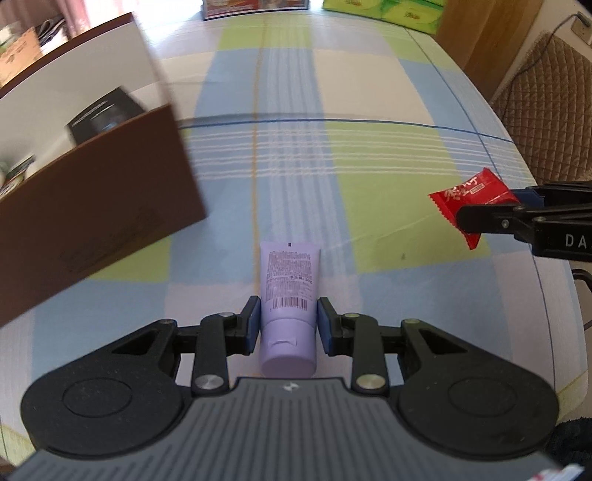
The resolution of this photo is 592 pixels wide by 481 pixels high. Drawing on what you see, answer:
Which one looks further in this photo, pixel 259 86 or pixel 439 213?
pixel 259 86

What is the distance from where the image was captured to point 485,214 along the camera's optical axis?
12.6 centimetres

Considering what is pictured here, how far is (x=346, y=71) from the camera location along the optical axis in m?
0.33

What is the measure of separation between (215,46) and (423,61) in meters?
0.35

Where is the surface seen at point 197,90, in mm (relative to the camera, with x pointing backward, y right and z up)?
(-295, -116, 179)

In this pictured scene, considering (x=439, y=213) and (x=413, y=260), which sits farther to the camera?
(x=439, y=213)

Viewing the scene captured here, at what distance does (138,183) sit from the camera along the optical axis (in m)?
0.15

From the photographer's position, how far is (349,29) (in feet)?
1.31

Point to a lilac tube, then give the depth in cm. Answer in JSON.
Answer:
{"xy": [289, 296], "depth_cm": 13.6}

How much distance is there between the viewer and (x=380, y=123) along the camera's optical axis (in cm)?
28.6

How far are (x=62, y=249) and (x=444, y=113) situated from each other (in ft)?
1.46

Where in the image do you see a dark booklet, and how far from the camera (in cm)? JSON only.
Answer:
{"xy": [106, 117], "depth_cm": 21.3}

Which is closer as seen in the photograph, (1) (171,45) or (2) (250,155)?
(2) (250,155)

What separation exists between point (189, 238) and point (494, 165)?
0.36 meters

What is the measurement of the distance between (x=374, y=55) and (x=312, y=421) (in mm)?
470

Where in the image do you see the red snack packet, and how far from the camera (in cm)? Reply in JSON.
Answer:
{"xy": [472, 200], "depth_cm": 14.4}

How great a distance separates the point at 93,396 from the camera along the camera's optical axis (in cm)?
4.5

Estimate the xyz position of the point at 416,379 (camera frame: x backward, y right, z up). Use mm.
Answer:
(-57, 31, -36)

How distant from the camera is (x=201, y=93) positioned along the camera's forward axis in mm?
293

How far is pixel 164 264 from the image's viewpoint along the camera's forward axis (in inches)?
7.94
